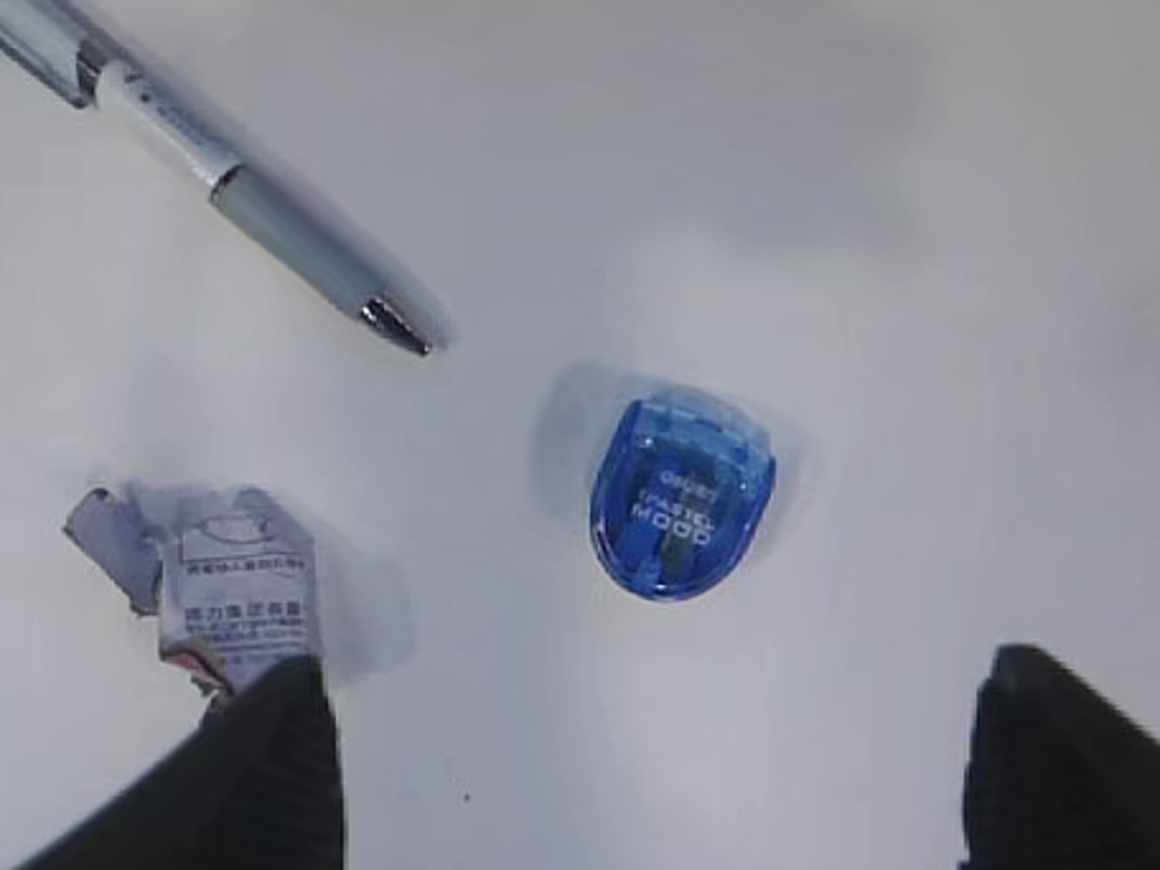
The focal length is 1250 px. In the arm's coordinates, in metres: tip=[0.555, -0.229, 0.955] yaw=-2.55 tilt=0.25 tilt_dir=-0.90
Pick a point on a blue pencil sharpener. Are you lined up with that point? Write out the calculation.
Blue pencil sharpener: pixel (680, 497)
Going straight down, the gripper lands at: (646, 417)
Offset right in the image ≈ 0.007 m
Offset up in the image ≈ -0.016 m
Image right, in the arm's axes = (cos(yaw), sin(yaw)) = (cos(-2.55), sin(-2.55)) = (-0.830, -0.558)
Image up, in the arm's axes = (-sin(yaw), cos(yaw)) = (0.558, -0.830)
Move = offset right × image right + offset up × image up = 0.007 × (-0.830, -0.558) + (-0.016) × (0.558, -0.830) = (-0.015, 0.009) m
Goal = tip + move = (0.555, -0.229) + (-0.015, 0.009) = (0.540, -0.220) m
Distance to move = √((-0.015)² + 0.009²) = 0.017 m
Lined up (within 0.02 m)? 0.017 < 0.02, so yes
